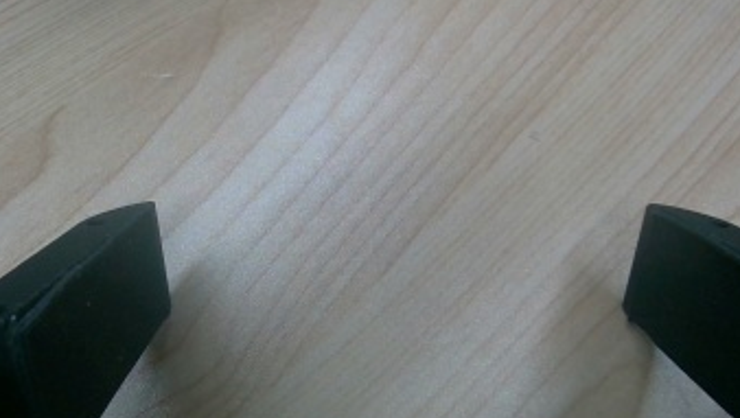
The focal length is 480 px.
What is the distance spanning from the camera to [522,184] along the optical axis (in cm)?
12.0

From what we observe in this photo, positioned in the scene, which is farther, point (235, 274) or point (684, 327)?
point (235, 274)

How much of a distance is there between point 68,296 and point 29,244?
0.207ft

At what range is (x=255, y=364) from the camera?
0.10 meters

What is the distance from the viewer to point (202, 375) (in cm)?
9.8

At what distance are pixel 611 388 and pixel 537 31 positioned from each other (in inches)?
3.90

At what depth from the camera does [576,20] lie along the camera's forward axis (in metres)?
0.14

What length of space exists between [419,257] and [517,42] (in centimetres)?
7.3

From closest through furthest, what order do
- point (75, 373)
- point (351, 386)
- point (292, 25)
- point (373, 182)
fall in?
1. point (75, 373)
2. point (351, 386)
3. point (373, 182)
4. point (292, 25)

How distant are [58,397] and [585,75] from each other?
0.459 feet

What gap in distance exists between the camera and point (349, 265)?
109 millimetres

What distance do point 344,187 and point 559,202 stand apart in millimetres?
53

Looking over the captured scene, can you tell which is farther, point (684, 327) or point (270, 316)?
point (270, 316)

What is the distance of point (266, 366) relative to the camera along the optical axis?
9.9cm

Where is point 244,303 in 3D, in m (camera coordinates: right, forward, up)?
(-0.028, 0.105, -0.021)

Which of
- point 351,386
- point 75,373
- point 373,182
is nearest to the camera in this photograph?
point 75,373

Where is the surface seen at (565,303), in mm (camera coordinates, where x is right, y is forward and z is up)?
(44, 107, -21)

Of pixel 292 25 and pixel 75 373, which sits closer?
pixel 75 373

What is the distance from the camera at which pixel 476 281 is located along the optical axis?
109 mm

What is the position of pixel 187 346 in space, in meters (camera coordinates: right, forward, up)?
(-0.039, 0.100, -0.030)

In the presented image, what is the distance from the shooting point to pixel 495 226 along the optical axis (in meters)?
0.12

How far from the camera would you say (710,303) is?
0.245 ft

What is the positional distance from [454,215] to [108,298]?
0.249 ft
